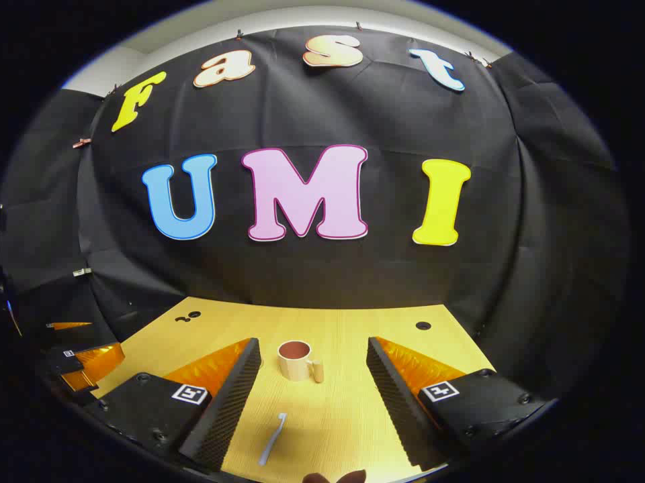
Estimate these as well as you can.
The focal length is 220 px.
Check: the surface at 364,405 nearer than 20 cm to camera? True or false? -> False.
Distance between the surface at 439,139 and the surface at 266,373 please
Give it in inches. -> 33.8 in.
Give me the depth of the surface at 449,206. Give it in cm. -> 56.4 cm.
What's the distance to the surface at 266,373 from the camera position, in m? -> 0.430 m.
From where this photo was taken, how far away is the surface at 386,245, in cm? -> 62.7 cm.
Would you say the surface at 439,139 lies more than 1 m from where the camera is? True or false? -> False.
